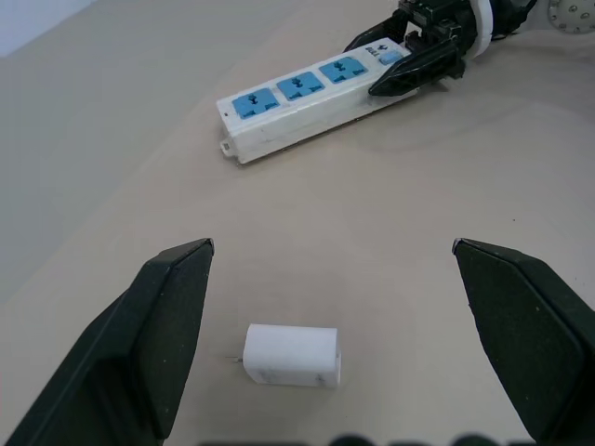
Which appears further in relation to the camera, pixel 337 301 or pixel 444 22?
pixel 444 22

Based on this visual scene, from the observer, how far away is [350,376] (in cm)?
19.6

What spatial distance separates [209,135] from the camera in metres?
0.343

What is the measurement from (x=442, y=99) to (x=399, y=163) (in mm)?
89

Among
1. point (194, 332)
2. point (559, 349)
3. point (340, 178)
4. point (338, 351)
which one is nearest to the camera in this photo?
point (559, 349)

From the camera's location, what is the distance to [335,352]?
0.581 feet

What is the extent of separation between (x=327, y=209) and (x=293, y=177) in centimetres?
4.4

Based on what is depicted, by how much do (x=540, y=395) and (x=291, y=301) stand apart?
0.169 m

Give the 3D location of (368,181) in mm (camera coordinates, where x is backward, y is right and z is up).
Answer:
(-281, 54, 33)

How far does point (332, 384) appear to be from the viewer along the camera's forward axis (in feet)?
0.619

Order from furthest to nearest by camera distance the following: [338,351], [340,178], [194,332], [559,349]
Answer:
[340,178], [338,351], [194,332], [559,349]

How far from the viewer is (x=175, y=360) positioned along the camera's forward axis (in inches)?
2.90

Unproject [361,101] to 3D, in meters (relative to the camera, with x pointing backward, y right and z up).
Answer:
(-0.311, 0.054, 0.105)

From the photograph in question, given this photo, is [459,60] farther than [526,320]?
Yes

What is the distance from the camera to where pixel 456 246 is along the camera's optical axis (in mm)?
102

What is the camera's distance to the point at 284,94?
12.19 inches

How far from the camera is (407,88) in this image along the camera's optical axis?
301 millimetres

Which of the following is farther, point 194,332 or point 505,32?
point 505,32

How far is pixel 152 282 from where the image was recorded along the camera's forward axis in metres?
0.070

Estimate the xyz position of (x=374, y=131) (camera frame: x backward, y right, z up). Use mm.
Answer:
(-314, 66, 80)

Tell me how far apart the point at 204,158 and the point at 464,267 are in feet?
0.884

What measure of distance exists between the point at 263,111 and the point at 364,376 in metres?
0.213
